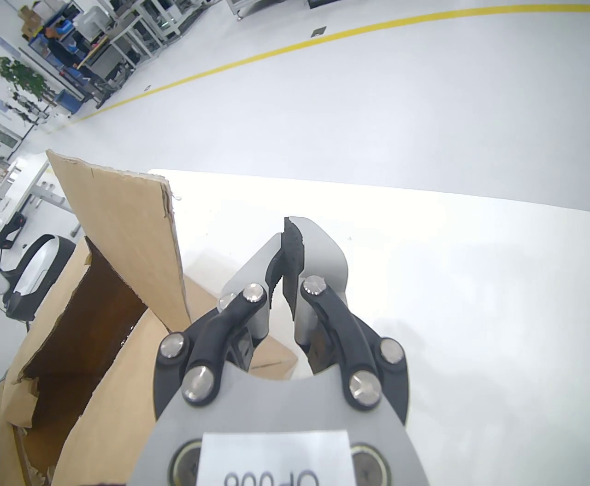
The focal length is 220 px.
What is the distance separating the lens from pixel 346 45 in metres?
1.470

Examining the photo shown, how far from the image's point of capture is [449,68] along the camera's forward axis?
1.034 meters

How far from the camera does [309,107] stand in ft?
4.519

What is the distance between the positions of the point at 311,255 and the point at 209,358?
0.185 ft

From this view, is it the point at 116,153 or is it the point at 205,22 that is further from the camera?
the point at 205,22

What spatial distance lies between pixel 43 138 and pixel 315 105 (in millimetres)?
7227

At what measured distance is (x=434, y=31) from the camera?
3.843 feet

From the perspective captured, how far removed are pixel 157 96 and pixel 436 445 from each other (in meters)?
3.739

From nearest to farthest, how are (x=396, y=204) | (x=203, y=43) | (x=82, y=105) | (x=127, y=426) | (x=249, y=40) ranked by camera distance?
(x=127, y=426) → (x=396, y=204) → (x=249, y=40) → (x=203, y=43) → (x=82, y=105)

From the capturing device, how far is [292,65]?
167.1cm

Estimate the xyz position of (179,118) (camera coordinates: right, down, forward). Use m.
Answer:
(-1.036, -1.181, 2.178)

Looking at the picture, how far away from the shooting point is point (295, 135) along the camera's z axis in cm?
133.5

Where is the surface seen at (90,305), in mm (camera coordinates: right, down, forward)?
(-251, 90, 280)

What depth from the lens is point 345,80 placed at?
1335 millimetres

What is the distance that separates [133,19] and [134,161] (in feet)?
11.582

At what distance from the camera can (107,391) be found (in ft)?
0.521

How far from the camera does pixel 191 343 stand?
0.238 ft

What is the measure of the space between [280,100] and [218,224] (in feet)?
4.865

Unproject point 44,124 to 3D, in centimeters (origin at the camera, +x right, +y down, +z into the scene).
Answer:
(-592.3, -282.6, 506.3)

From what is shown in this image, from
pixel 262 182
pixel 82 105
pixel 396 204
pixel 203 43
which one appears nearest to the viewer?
pixel 396 204

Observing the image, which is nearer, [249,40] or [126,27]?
[249,40]

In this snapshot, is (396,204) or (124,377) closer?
(124,377)

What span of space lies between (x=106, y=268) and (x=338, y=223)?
31.5 centimetres
